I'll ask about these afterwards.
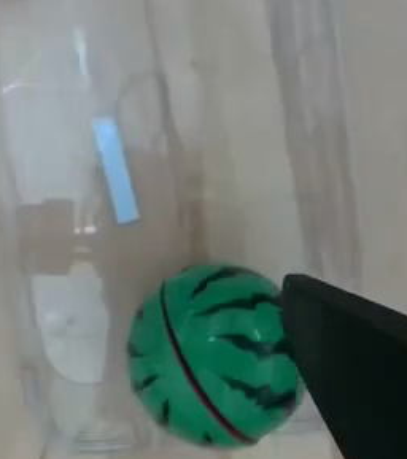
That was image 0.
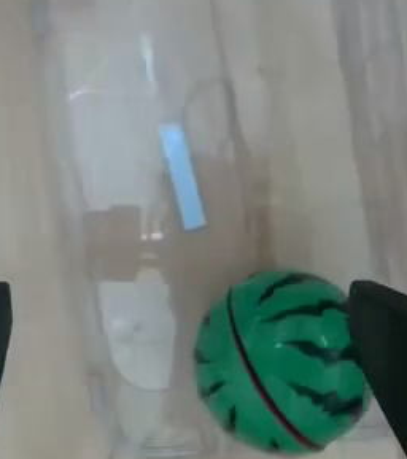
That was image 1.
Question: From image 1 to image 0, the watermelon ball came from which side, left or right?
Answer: Right.

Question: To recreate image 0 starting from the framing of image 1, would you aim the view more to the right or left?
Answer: Right.

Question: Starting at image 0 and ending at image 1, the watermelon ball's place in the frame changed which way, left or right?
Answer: Right.

